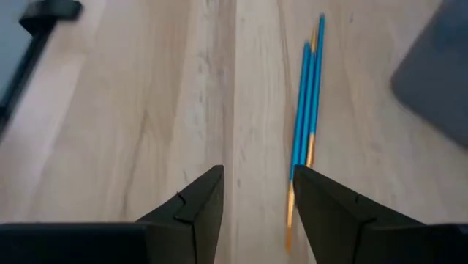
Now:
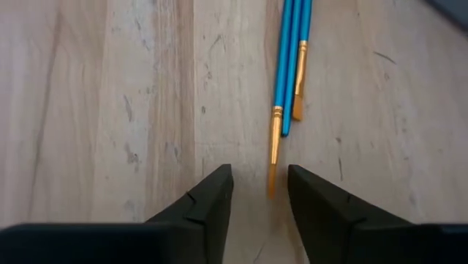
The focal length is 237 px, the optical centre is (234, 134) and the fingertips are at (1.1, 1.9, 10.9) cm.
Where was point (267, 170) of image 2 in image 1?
[284, 231]
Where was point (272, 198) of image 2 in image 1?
[288, 253]
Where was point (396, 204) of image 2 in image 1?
out of view
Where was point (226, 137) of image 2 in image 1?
[254, 203]
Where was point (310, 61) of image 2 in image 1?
[317, 151]
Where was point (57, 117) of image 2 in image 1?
[140, 184]
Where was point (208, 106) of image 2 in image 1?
[242, 180]
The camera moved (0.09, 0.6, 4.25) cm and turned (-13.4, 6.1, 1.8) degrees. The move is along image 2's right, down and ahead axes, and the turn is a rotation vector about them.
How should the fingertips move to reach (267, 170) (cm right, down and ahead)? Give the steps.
In image 1: (284, 231)
Lens distortion: small
Without the rotation = (284, 231) rotated by (13.4, -6.1, -1.8) degrees = (258, 169)
Disparity in x = 258 - 267 = -9 px, too small to triangulate
Depth by eye: about 10.0 cm
Right of the camera = (x - centre x) * depth / focal length = (267 - 234) * 10.0 / 237 = 1.4 cm
Down from the camera = (y - centre y) * depth / focal length = (170 - 134) * 10.0 / 237 = 1.5 cm
Offset = (right, down, depth) - fingertips = (1.4, 1.5, 10.0) - (1.1, 1.9, 10.9) = (0.3, -0.4, -0.9) cm
Between the fingers? yes
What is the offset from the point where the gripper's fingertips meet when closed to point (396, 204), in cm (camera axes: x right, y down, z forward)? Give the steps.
In image 1: out of view, so can't triangulate
Depth by eye: about 10.1 cm
Right of the camera: about 7.0 cm
Down from the camera: about 3.1 cm
Offset = (right, down, depth) - fingertips = (7.0, 3.1, 10.1) - (1.1, 1.9, 10.9) = (5.9, 1.2, -0.8) cm
Between the fingers? no
